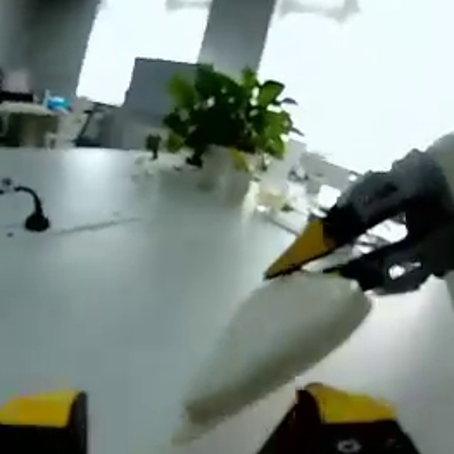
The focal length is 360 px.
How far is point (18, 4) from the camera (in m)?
3.769
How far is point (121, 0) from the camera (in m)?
3.314
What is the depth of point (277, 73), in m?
2.514
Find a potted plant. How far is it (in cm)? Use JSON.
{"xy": [232, 125], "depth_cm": 96.8}
